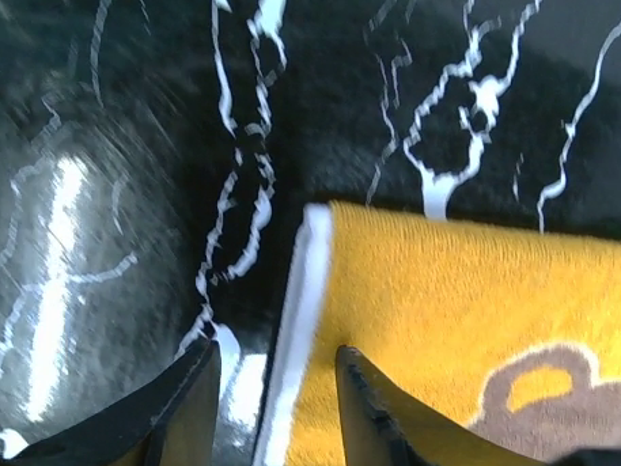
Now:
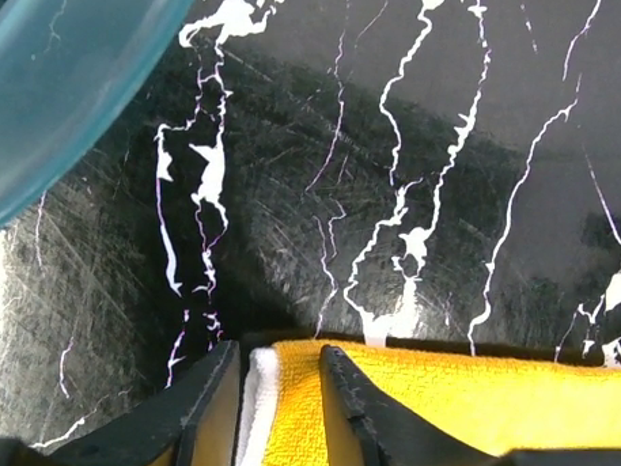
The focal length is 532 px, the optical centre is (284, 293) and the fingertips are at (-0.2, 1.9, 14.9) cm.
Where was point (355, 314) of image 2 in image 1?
[414, 172]
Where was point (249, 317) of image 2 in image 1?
[302, 165]
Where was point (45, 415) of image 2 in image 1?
[98, 249]
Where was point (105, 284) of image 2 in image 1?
[159, 116]
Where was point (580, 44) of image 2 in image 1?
out of view
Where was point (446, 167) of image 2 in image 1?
[529, 9]
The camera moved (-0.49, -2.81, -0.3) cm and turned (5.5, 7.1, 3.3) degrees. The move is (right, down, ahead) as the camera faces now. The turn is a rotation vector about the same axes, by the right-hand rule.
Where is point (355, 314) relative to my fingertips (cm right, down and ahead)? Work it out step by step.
Same point in image 1: (414, 172)
Lens distortion: small
Corrected for the turn = (414, 172) rotated by (-5.5, -7.1, -3.3) degrees = (339, 222)
Shift in y = 222 - 314 = -92 px
Pixels from centre = 222 - 293 = -71 px
Depth = (focal length × move down - pixels from centre × move ahead) / shift = (532 × (-2.81) - (-71) × (-0.3)) / (-92) = (-1494.92 - 21.3) / (-92) = -1516.22 / (-92) = 16.5 cm
Right of the camera = (x - centre x) × depth / focal length = (355 - 284) × 16.5 / 532 = 2.2 cm
Down from the camera = (y - centre y) × depth / focal length = (314 - 293) × 16.5 / 532 = 0.7 cm
From the fingertips = (right, down, depth) - fingertips = (2.2, 0.7, 16.5) - (-0.2, 1.9, 14.9) = (2.4, -1.2, 1.6) cm
Between the fingers? no
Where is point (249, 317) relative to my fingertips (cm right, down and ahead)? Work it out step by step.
Same point in image 1: (302, 165)
Lens distortion: small
Corrected for the turn = (302, 165) rotated by (-5.5, -7.1, -3.3) degrees = (230, 219)
Shift in y = 219 - 317 = -98 px
Pixels from centre = 219 - 293 = -74 px
Depth = (focal length × move down - pixels from centre × move ahead) / shift = (532 × (-2.81) - (-74) × (-0.3)) / (-98) = (-1494.92 - 22.2) / (-98) = -1517.12 / (-98) = 15.5 cm
Right of the camera = (x - centre x) × depth / focal length = (249 - 284) × 15.5 / 532 = -1.0 cm
Down from the camera = (y - centre y) × depth / focal length = (317 - 293) × 15.5 / 532 = 0.7 cm
From the fingertips = (right, down, depth) - fingertips = (-1.0, 0.7, 15.5) - (-0.2, 1.9, 14.9) = (-0.8, -1.2, 0.6) cm
Between the fingers? maybe
